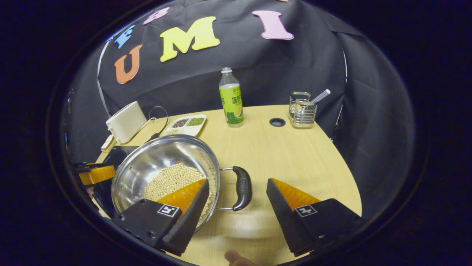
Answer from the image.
How wide must the gripper open to fit around the green bottle?
Around 6.1 cm
What's the distance from my viewpoint to the green bottle?
Around 32.3 cm
Kindly provide the distance between the green bottle at column 231, row 98 and the steel pot at column 155, row 159.
Around 28.8 cm
What's the range from the camera to the steel pot?
Around 25.8 cm
